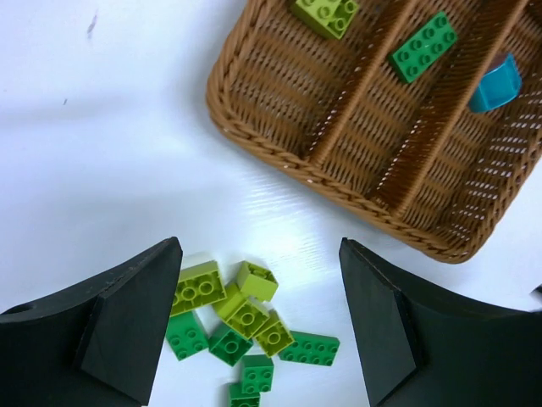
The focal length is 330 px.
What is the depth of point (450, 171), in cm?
35.2
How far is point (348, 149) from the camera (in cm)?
32.0
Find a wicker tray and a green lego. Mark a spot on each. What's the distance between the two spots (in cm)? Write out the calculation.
Wicker tray: pixel (388, 142), depth ≈ 32.8 cm
Green lego: pixel (435, 37), depth ≈ 30.3 cm
Difference across the image ≈ 9.9 cm
Depth difference = 32.8 - 30.3 = 2.5 cm
Distance = √(difference across the image² + depth difference²) = √(9.9² + 2.5²) = 10.2 cm
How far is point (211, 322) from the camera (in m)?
0.334
